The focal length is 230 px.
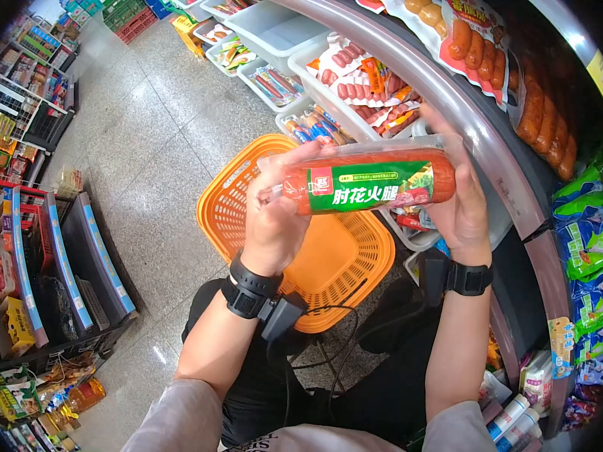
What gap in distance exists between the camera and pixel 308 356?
741 millimetres

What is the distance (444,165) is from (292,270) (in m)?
0.676

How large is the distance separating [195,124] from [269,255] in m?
0.892

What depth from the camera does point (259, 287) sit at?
247 mm

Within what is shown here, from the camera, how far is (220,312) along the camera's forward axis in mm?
249

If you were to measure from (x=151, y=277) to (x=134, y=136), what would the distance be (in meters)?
0.712

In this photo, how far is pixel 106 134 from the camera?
0.907 metres

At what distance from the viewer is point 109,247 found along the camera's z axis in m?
0.823

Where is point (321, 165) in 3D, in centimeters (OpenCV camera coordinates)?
(1.6, -4.7, 17.6)

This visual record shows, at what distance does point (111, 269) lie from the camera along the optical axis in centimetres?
73.6

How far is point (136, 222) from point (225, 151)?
0.515 meters

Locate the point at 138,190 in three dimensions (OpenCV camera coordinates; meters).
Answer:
(-0.730, -0.165, 0.850)

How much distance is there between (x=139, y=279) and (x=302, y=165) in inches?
39.16

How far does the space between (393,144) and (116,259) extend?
3.811ft

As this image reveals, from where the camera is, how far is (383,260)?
50.3cm

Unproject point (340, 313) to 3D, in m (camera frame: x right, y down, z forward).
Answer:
(0.090, 0.196, 0.494)

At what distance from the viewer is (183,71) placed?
889 millimetres

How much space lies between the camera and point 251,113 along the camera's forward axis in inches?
32.68
